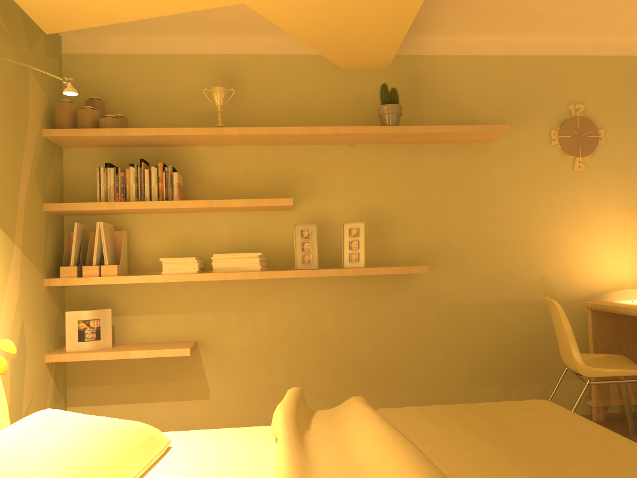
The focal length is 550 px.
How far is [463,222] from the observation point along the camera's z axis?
136 inches

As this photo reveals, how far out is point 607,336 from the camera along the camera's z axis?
11.0 feet

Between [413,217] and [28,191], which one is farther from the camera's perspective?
[413,217]

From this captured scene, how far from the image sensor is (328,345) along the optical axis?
3.35 metres

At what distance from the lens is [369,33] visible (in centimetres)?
276

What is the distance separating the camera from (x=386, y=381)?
11.1 ft

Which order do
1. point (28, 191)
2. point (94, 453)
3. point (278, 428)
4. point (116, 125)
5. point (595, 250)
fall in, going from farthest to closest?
point (595, 250), point (116, 125), point (28, 191), point (278, 428), point (94, 453)

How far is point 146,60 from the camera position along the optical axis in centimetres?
332

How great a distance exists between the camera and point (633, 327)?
336 cm

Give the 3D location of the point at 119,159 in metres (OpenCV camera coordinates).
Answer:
(-1.18, -0.47, 3.28)

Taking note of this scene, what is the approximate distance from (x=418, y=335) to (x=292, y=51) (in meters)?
1.91

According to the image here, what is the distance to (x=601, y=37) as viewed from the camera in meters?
3.55

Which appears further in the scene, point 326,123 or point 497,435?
point 326,123

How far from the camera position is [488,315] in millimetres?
3449

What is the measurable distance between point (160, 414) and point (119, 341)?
49 cm

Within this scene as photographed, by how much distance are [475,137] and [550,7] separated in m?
0.81

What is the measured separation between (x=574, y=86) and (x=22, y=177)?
3.29 m

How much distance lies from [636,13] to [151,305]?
10.9 ft

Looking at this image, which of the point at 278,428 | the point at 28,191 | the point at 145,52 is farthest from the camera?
the point at 145,52

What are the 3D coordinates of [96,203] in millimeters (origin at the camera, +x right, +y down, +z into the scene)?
(-1193, -189, 2960)

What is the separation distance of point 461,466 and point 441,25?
8.51ft

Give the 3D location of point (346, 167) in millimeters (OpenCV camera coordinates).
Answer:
(171, -443, 3403)

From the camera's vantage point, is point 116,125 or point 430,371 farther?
point 430,371
